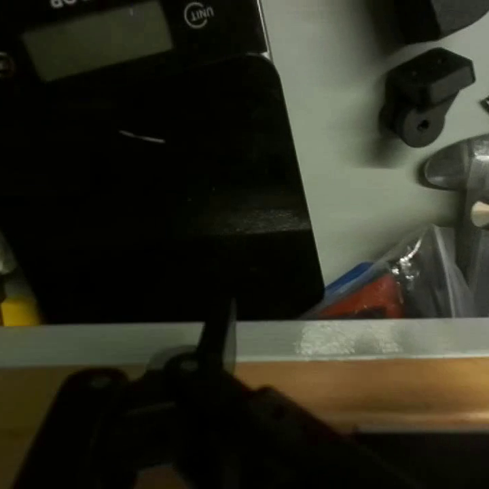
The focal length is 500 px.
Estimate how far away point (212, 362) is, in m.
0.118
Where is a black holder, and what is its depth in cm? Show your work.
Pixel: (426, 82)
Edges: (395, 133), (448, 51)
Size in the image = √((448 - 395)² + (133 - 51)²) = 98 px
Physical size ≈ 4.9 cm
Distance from the camera = focal length · physical size / size in the image = 500 · 4.9 / 98 = 25.0 cm
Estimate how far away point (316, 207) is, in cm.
29.8
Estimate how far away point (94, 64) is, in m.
0.227
